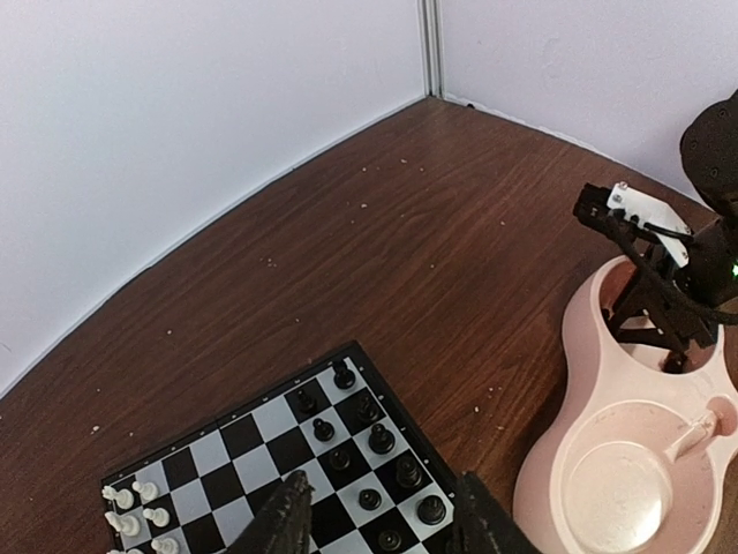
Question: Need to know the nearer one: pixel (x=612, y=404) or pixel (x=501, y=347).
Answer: pixel (x=612, y=404)

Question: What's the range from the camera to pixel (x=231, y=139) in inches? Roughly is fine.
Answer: 20

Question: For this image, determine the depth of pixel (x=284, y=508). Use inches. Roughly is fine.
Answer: 3

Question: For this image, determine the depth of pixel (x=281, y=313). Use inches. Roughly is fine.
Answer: 15

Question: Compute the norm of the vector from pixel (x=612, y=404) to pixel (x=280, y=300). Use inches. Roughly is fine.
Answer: 13

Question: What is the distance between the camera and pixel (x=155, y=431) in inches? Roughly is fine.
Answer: 12

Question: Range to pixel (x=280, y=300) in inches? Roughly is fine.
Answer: 16

